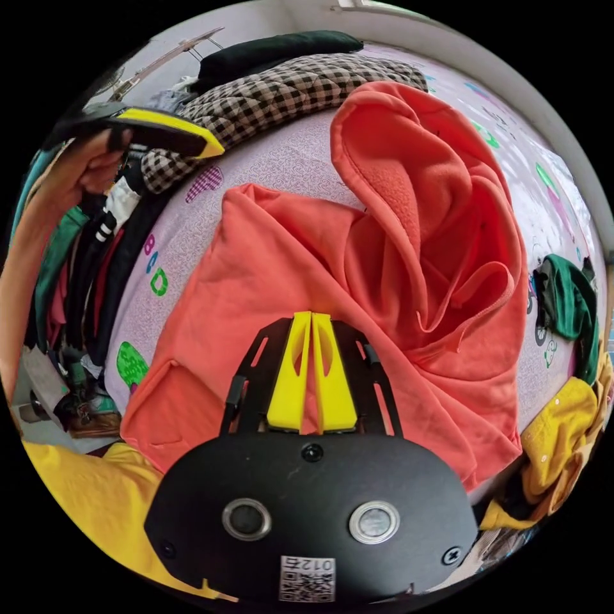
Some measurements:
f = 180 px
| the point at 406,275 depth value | 5 inches |
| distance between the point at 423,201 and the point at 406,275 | 3 inches |
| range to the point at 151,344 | 8 inches |
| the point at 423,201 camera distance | 5 inches |
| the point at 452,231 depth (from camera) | 5 inches |
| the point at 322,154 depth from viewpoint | 7 inches |
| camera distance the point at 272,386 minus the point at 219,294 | -4 inches |
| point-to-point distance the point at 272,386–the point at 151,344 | 11 inches |
